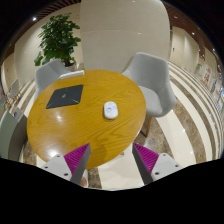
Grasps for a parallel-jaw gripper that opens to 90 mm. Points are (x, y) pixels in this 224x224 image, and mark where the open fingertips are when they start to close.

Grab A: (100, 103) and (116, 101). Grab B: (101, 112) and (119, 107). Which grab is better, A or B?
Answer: B

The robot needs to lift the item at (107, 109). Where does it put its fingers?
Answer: [[102, 112], [119, 110]]

